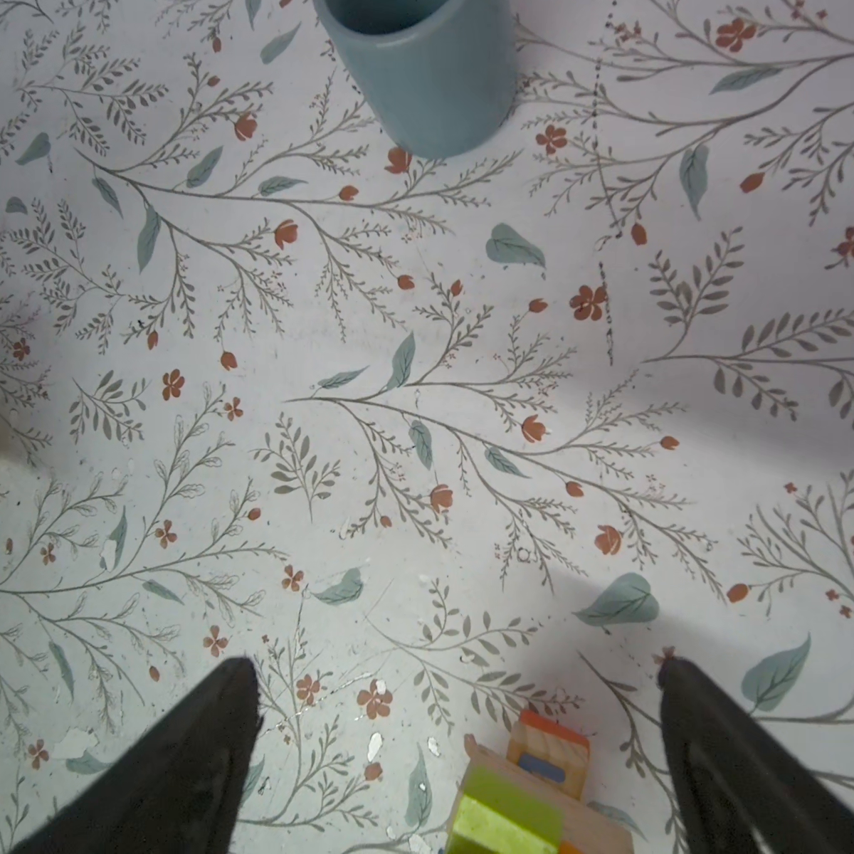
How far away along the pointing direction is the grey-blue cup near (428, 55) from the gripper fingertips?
0.160 m

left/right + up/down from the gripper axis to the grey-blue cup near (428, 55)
0.009 m left, 0.121 m up

